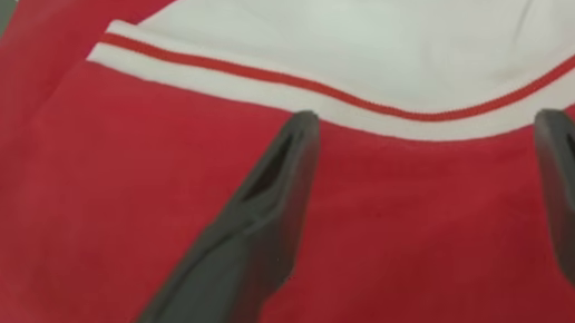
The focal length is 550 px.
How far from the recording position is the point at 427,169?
0.14 meters

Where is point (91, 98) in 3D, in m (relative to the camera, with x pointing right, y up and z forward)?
(-0.055, 0.019, 0.169)

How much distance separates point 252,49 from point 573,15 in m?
0.10

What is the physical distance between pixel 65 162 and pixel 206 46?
5.0cm

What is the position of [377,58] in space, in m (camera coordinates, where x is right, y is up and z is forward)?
(0.026, 0.031, 0.159)

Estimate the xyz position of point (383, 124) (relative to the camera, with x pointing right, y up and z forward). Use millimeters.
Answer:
(26, 10, 147)

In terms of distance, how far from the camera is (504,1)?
153 millimetres

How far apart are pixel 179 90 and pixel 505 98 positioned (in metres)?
0.09

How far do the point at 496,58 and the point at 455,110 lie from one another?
0.02 meters

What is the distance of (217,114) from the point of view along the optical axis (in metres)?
0.16

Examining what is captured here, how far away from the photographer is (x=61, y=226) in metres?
0.16

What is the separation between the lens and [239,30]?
171 millimetres

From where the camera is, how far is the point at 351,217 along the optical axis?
138mm

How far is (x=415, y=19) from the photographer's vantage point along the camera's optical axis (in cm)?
16.0

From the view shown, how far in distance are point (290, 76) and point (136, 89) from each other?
0.04 meters

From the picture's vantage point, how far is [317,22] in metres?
0.17

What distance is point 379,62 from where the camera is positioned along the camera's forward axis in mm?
158
